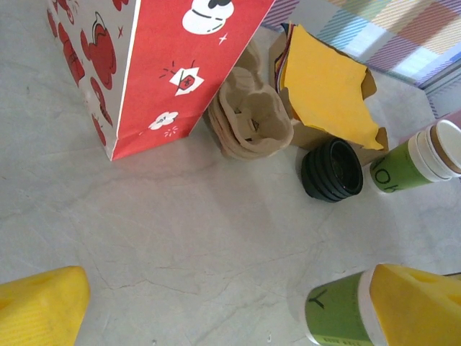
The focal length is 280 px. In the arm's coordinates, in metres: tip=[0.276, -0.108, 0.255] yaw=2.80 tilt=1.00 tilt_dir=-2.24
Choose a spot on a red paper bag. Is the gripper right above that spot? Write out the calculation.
Red paper bag: at (149, 61)
Spot straight below the gripper: (122, 305)
Error right in the picture ~ -0.027 m, after correcting for the viewing angle (in raw pixels, the point is right of the landing spot)
Error up in the picture ~ 0.158 m
Picture right, in the arm's axes = (cos(yaw), sin(yaw)) = (cos(2.80), sin(2.80)) = (-0.942, 0.335)
Picture up, in the arm's axes = (-sin(yaw), cos(yaw)) = (-0.335, -0.942)
Move = error right * picture right + error up * picture up = -0.027 * (-0.942, 0.335) + 0.158 * (-0.335, -0.942) = (-0.027, -0.158) m
Target = tip + move = (0.276, -0.108) + (-0.027, -0.158) = (0.249, -0.266) m
Distance to move = sqrt((-0.027)**2 + (-0.158)**2) = 0.160 m
Lined up (within 0.02 m)? 0.160 >= 0.02, so no
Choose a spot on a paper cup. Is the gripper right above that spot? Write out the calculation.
Paper cup: at (340, 315)
Spot straight below the gripper: (122, 305)
Error right in the picture ~ 0.189 m
Error up in the picture ~ -0.011 m
Picture right, in the arm's axes = (cos(yaw), sin(yaw)) = (cos(2.80), sin(2.80)) = (-0.942, 0.335)
Picture up, in the arm's axes = (-sin(yaw), cos(yaw)) = (-0.335, -0.942)
Move = error right * picture right + error up * picture up = 0.189 * (-0.942, 0.335) + (-0.011) * (-0.335, -0.942) = (-0.174, 0.074) m
Target = tip + move = (0.276, -0.108) + (-0.174, 0.074) = (0.102, -0.034) m
Distance to move = sqrt((-0.174)**2 + 0.074**2) = 0.189 m
Lined up (within 0.02 m)? 0.189 >= 0.02, so no
